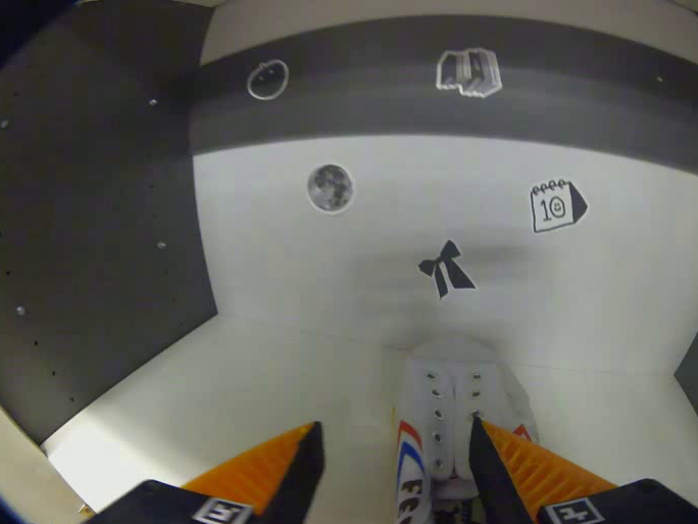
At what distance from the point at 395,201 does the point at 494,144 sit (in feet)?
0.285

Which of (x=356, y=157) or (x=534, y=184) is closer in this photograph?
(x=534, y=184)

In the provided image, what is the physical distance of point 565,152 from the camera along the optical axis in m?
0.174

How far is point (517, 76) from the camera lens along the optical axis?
0.555 feet

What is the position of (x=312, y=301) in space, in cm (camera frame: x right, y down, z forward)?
(-3.4, 4.2, 30.1)

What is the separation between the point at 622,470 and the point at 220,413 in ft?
0.941

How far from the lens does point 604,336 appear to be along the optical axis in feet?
0.647

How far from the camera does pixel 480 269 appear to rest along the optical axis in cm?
22.8

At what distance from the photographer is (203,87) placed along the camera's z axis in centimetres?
26.8

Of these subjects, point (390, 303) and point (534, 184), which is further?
point (390, 303)

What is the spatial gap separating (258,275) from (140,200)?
0.486ft

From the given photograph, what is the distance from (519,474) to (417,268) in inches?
7.38

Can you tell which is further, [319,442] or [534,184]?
[534,184]

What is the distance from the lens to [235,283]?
0.336 m

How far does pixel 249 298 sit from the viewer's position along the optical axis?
33.6cm

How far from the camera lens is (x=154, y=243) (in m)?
0.275

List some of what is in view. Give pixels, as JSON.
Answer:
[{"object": "shoe", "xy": [444, 490]}]

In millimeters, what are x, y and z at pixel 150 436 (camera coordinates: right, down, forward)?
(-155, 137, 174)
